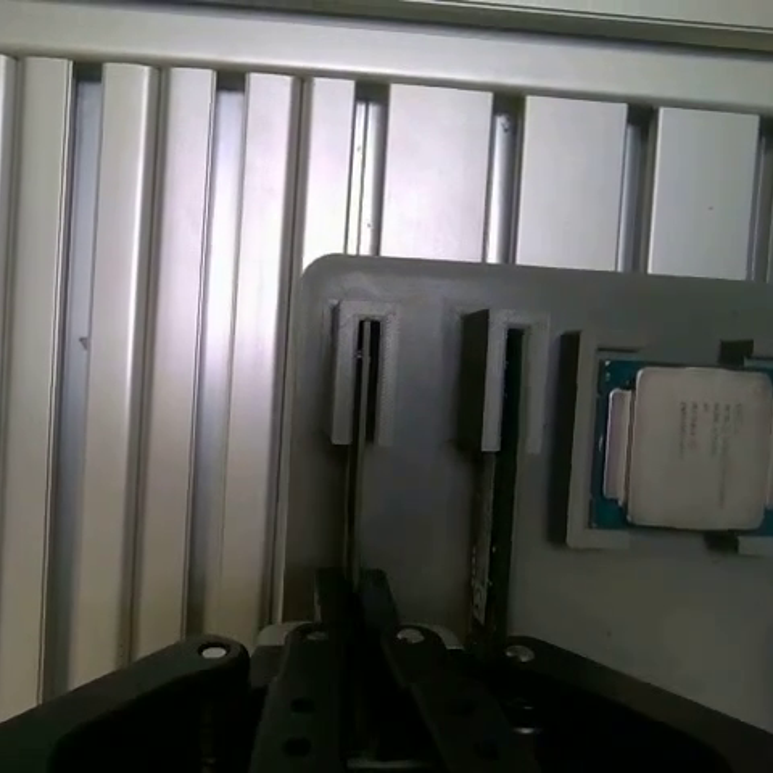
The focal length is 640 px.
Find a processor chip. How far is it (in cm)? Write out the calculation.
Location: (691, 438)
Endpoints: (688, 529), (694, 368)
Size in pixels = sqrt((694 - 688)^2 + (529 - 368)^2) = 161 px
Real size ≈ 4.2 cm
Distance from the camera = focal length * real size / size in pixels = 640 * 4.2 / 161 = 16.7 cm
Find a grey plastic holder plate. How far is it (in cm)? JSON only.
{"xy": [706, 624], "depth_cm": 17.8}
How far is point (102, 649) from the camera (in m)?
0.180
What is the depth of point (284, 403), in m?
0.181
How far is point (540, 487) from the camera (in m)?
0.175
